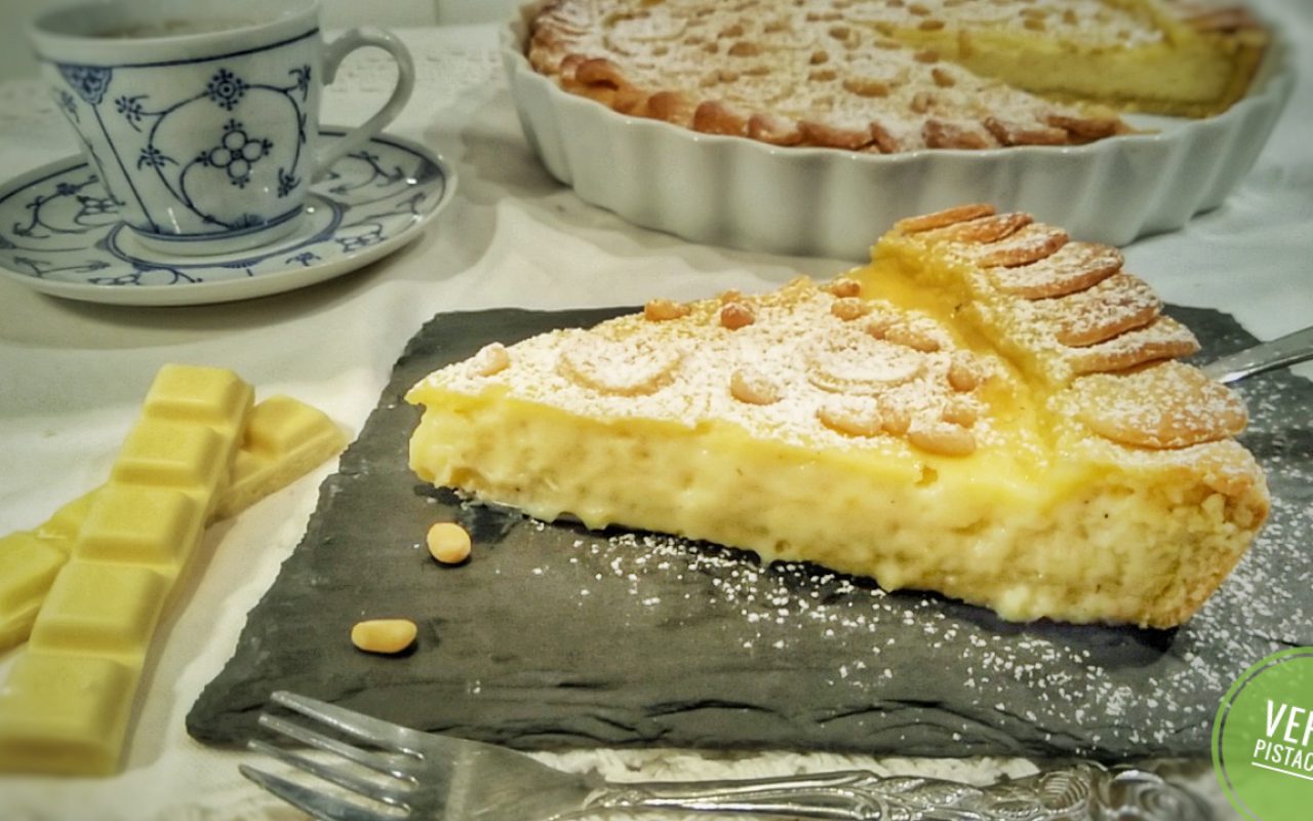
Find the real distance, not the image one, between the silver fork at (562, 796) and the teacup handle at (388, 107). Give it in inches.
Around 7.9 in

